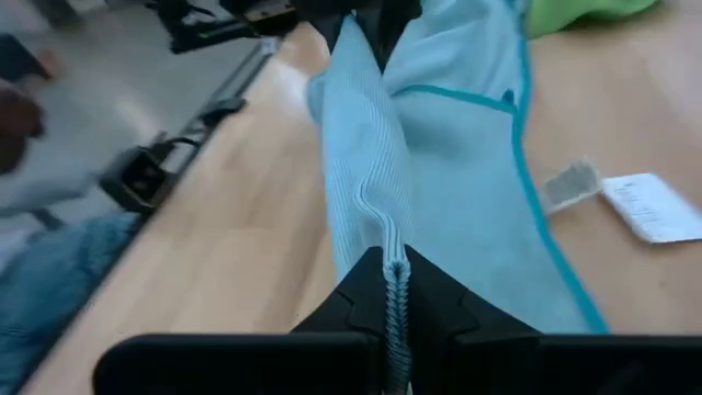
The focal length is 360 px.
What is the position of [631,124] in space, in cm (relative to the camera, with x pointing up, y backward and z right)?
(5.1, -23.9, 19.0)

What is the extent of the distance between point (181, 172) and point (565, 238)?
0.356 metres

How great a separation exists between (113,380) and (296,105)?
392mm

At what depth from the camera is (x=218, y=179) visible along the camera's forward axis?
1.136 ft

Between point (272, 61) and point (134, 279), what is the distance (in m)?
0.367

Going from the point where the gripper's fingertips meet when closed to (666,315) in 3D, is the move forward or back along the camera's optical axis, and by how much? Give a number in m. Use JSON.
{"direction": "forward", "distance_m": 0.048}

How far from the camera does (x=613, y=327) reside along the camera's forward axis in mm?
160

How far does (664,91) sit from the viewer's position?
25.0 cm

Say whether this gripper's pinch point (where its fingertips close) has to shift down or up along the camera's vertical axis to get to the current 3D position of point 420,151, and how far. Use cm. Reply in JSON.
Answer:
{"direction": "up", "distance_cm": 5.4}

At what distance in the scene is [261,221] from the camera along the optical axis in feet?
0.933

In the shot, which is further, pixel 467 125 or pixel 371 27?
pixel 467 125

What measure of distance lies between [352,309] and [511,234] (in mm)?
166

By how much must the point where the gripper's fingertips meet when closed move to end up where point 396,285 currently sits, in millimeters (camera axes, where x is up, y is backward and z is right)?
(-3, 19, 1)

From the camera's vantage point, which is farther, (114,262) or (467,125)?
(114,262)

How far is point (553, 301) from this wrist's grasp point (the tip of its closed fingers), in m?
0.113

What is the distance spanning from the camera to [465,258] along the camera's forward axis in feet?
0.651

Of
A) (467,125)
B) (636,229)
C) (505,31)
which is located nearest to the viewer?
(636,229)

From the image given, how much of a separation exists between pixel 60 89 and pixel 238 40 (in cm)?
440.6

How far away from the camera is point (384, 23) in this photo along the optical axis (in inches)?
8.99

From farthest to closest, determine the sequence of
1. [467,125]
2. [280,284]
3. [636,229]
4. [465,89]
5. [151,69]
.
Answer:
[151,69]
[465,89]
[467,125]
[280,284]
[636,229]

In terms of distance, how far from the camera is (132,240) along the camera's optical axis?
12.55 inches

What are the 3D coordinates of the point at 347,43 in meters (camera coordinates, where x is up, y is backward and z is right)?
(0.090, -0.204, -0.003)

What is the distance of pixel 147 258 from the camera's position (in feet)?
0.967

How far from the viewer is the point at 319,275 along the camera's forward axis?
0.230 meters

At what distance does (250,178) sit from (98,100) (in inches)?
153.73

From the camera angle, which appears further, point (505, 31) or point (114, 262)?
point (505, 31)

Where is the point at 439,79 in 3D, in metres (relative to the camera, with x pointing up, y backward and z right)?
(0.106, -0.312, 0.077)
